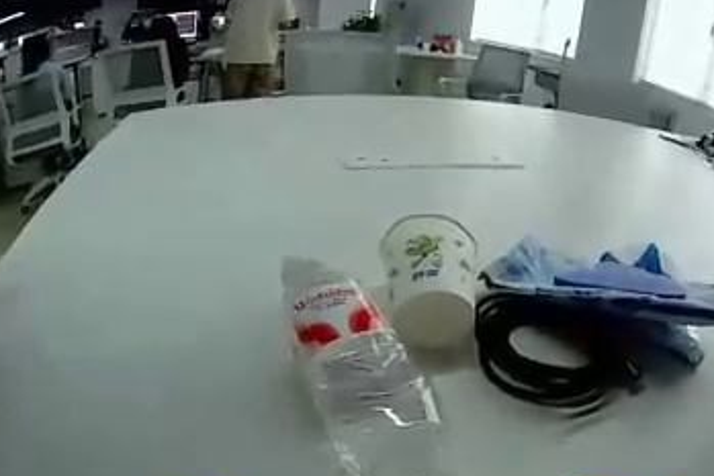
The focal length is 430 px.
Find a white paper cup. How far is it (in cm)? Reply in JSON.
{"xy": [428, 276], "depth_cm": 26.8}
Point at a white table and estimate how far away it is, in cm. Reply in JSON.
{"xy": [187, 221], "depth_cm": 41.4}
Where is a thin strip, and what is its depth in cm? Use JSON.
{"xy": [428, 162], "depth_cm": 62.5}
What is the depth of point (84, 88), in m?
2.158
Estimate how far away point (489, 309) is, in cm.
32.0
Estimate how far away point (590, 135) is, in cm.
102.6
